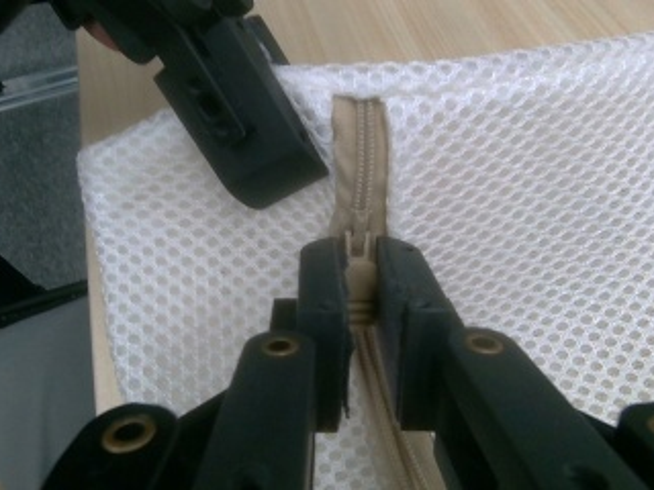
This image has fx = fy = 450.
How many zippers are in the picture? One zipper
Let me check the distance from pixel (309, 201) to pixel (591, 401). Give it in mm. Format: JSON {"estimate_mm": 88}
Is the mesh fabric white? Yes, the mesh fabric is white.
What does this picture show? A black gripper is holding the pull of a beige zipper on a white mesh fabric that lies on a light wooden table, with another black gripper nearby.
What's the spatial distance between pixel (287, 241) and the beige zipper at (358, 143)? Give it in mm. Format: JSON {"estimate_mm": 33}
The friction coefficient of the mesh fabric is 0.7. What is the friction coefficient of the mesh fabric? 0.7
